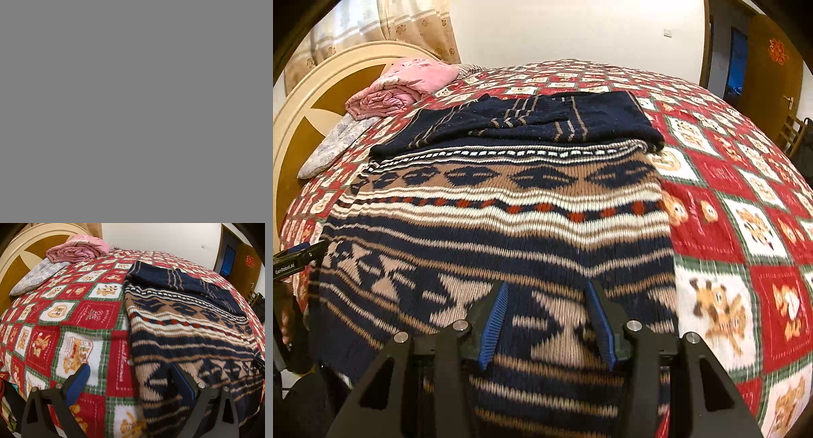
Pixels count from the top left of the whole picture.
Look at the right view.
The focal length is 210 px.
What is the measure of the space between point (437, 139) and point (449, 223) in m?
0.207

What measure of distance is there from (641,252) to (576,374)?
90 millimetres

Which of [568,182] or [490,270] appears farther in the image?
[568,182]

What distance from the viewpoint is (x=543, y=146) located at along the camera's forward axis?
0.251 m

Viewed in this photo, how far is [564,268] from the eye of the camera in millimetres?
137

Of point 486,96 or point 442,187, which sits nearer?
point 442,187

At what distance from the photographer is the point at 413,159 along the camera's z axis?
0.261m

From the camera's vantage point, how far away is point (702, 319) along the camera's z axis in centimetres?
10.1

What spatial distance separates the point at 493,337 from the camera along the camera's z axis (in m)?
0.083

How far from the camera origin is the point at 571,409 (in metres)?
0.082

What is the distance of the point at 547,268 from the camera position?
0.453 ft

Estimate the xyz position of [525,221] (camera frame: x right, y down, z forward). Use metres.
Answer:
(-0.015, -0.009, 0.166)

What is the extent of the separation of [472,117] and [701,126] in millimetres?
465

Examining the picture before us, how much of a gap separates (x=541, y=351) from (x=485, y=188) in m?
0.156

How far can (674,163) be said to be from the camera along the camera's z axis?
0.211m

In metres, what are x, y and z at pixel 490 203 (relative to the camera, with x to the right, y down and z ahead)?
(-0.049, -0.026, 0.181)

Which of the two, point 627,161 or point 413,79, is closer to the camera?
point 627,161

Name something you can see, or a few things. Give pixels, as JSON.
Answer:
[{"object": "doorway", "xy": [736, 78]}]
